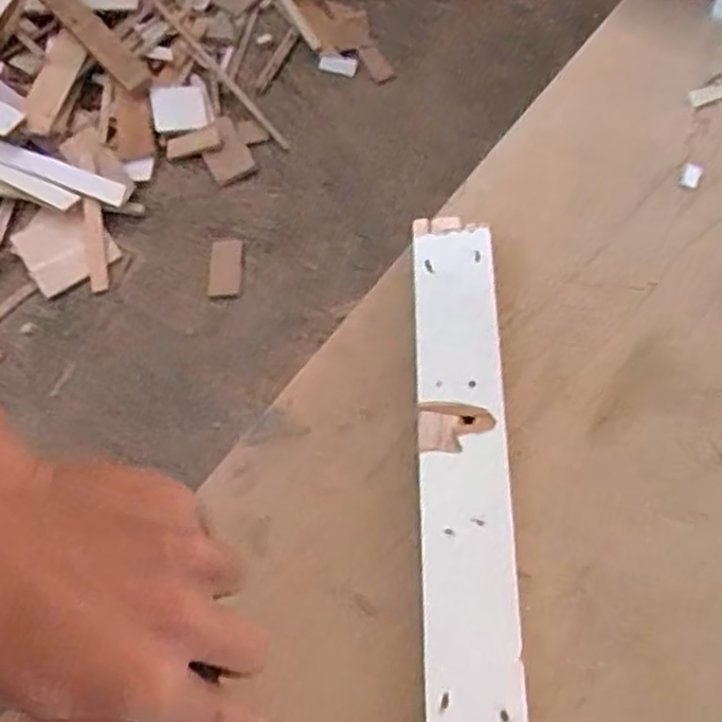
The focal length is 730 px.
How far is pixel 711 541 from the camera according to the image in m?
0.368

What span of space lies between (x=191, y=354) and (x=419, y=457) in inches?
37.92

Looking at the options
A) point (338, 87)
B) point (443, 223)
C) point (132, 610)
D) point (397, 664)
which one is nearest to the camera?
point (132, 610)

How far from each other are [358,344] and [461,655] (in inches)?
7.04

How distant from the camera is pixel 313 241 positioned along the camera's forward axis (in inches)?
54.73

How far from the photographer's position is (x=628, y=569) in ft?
1.192

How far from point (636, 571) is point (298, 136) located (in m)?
1.298

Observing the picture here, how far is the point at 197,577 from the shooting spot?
0.265m

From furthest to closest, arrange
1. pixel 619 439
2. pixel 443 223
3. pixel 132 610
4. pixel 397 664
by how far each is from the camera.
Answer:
pixel 443 223 → pixel 619 439 → pixel 397 664 → pixel 132 610

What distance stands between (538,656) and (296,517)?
14.2 cm

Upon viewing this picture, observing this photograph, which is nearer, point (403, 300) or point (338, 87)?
point (403, 300)

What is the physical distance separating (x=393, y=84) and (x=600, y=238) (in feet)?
3.959

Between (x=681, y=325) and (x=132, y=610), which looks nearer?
(x=132, y=610)

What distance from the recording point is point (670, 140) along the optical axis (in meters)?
0.476

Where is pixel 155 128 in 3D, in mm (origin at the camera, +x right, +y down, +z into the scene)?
(-426, -481, 1514)

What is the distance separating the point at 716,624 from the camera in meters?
0.355

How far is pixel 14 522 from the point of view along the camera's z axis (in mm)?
251

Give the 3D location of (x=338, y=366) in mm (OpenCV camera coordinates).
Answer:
(-13, 3, 425)

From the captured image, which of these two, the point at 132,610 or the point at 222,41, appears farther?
the point at 222,41

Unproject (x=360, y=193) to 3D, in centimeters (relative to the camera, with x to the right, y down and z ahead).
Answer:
(-0.1, -32.7, 142.1)

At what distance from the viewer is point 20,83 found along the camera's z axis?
61.29 inches

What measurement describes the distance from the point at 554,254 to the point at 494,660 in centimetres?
24.1

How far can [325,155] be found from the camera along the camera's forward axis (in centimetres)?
146.3
